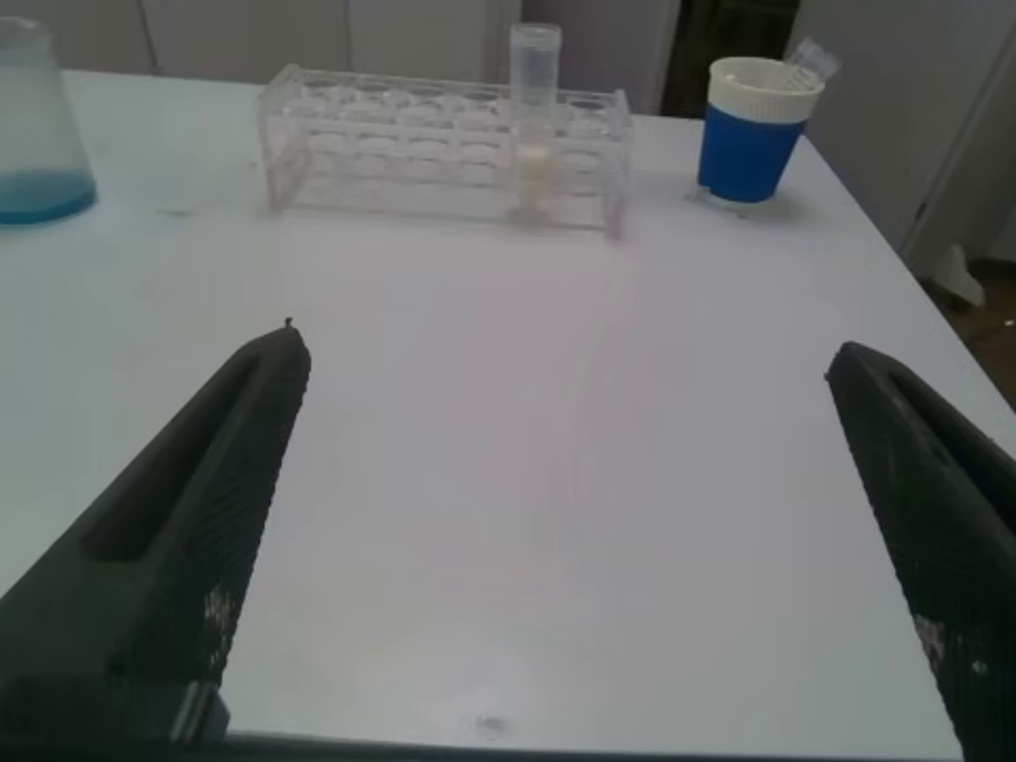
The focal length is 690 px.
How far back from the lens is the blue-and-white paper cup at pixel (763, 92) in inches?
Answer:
Roughly 17.6 in.
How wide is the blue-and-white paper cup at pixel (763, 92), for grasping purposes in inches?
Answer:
Close to 2.4 in.
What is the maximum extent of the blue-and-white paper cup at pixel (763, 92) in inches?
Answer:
Somewhere around 3.9 in.
